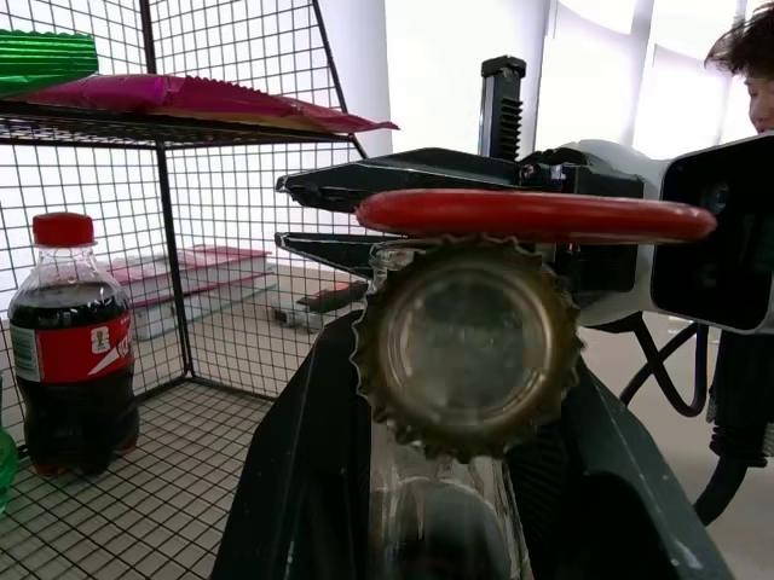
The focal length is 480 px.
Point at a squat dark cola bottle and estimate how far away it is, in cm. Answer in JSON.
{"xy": [68, 313], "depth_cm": 25.8}
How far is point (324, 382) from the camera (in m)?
0.070
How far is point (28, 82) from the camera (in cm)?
12.0
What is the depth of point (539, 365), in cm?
6.3
